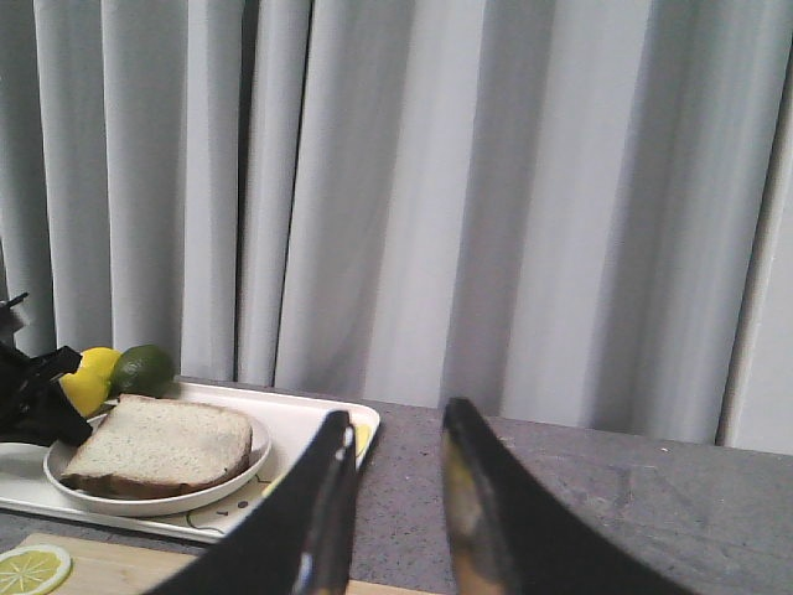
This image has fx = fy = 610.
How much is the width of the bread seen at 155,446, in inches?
5.6 in
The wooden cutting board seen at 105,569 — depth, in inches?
17.0 in
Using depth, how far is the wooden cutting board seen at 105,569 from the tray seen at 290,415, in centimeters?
29.3 cm
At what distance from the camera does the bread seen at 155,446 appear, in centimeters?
53.5 cm
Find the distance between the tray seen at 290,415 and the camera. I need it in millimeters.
709 mm
